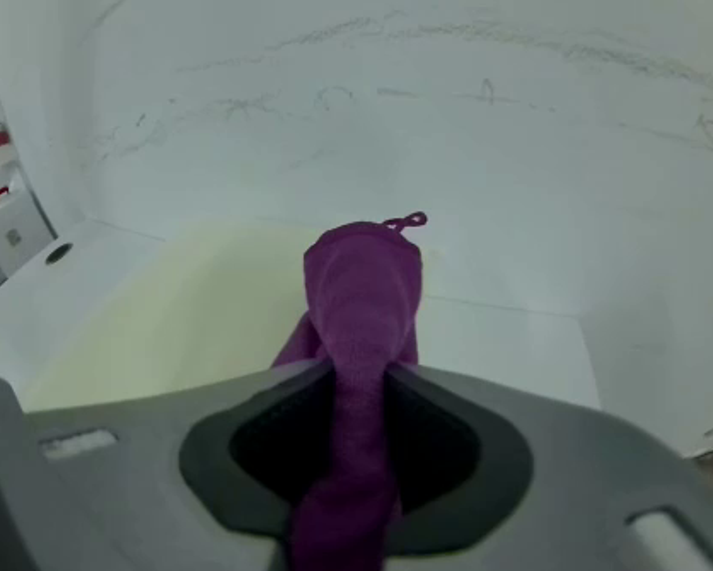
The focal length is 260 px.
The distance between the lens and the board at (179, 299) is 25.4 centimeters.
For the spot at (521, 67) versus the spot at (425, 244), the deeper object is the spot at (425, 244).
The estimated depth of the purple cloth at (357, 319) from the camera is 10.6 centimeters.
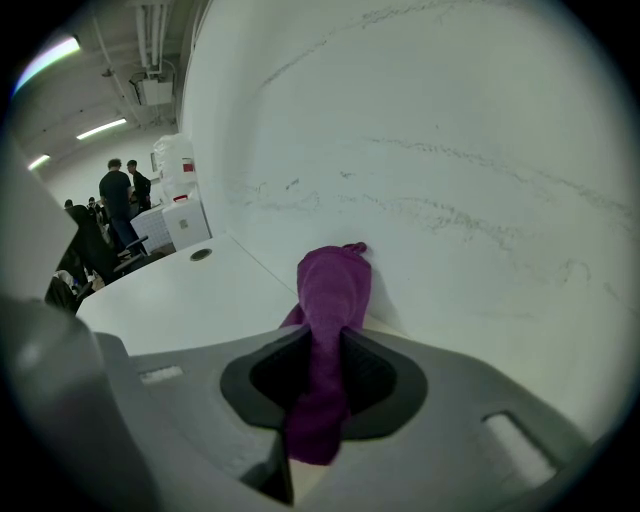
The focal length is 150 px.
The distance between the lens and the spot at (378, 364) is 6.1 centimeters.
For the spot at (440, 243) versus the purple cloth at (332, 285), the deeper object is the purple cloth at (332, 285).
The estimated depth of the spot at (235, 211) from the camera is 33.7 centimeters.
